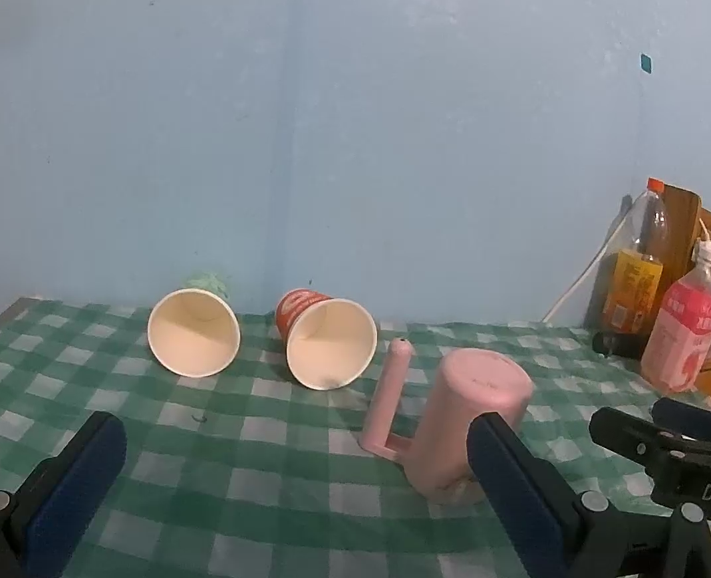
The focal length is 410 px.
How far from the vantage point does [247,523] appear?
0.22m

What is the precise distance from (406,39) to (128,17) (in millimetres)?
339

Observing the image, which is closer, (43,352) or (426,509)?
(426,509)

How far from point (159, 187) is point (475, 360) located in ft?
1.29

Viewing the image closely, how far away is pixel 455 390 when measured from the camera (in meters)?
0.24

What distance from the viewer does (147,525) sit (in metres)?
0.20

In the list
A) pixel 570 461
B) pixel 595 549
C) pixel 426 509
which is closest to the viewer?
pixel 595 549

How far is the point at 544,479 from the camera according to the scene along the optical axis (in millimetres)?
74

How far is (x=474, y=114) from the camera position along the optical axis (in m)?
0.48

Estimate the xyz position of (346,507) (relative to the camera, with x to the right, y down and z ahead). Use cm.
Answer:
(-0.2, 14.7, 24.9)

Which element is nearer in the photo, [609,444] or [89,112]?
[609,444]

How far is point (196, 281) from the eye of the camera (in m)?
0.39

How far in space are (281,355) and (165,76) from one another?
0.35 meters

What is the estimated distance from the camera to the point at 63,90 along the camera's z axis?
0.36m

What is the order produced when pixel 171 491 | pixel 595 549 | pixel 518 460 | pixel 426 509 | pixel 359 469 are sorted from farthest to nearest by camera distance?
pixel 359 469
pixel 426 509
pixel 171 491
pixel 518 460
pixel 595 549

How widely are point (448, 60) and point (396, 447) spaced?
440 mm

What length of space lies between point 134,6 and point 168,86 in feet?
0.40

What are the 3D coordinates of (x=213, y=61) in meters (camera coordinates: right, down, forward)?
(-0.155, -0.265, 0.398)

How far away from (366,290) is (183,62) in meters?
0.37

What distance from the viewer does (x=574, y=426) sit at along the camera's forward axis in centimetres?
36.4

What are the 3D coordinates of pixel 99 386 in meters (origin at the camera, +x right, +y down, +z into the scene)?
(-0.230, 0.090, 0.311)

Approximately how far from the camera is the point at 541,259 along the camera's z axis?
0.57m

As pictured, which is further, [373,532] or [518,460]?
[373,532]
